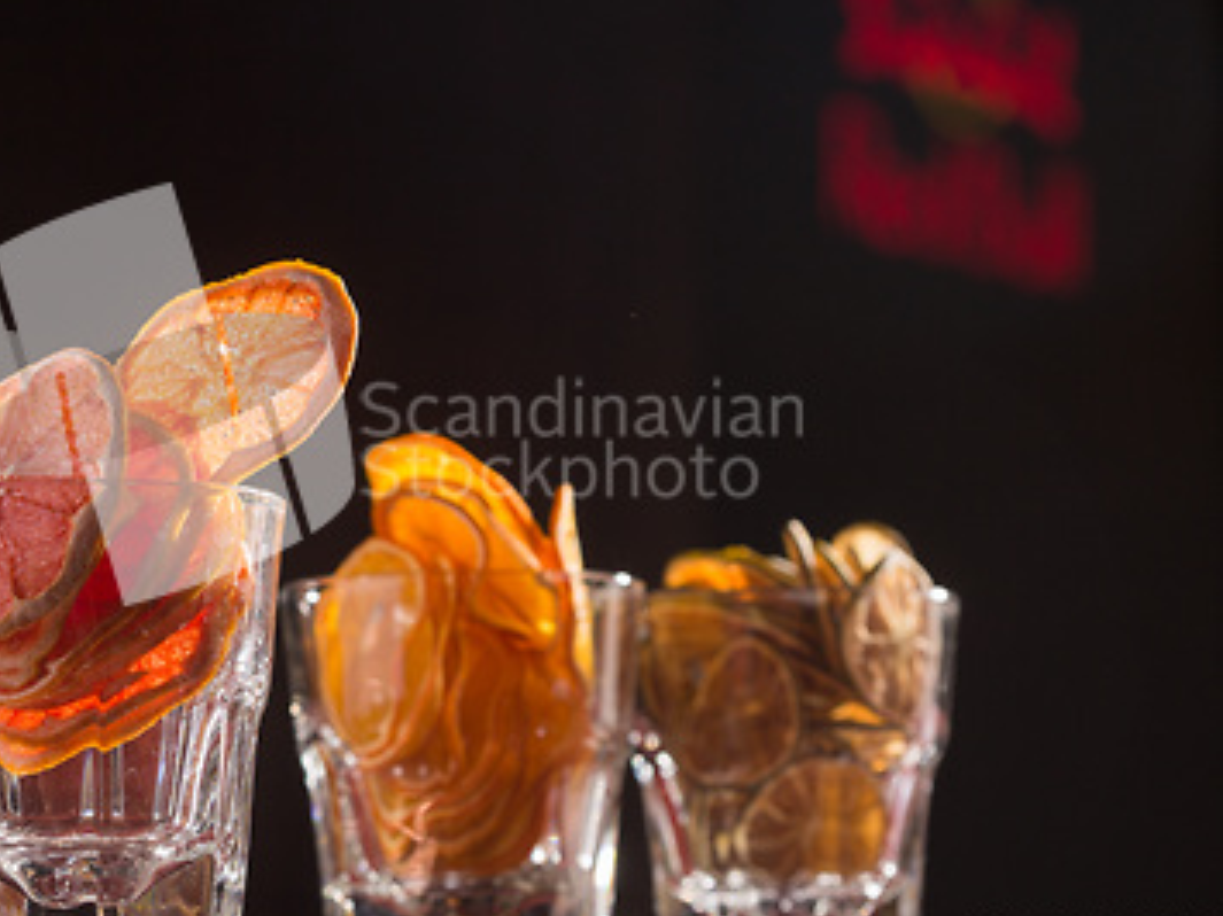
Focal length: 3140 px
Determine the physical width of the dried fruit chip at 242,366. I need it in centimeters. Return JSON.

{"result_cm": 5.4}

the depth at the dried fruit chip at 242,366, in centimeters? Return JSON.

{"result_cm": 74.5}

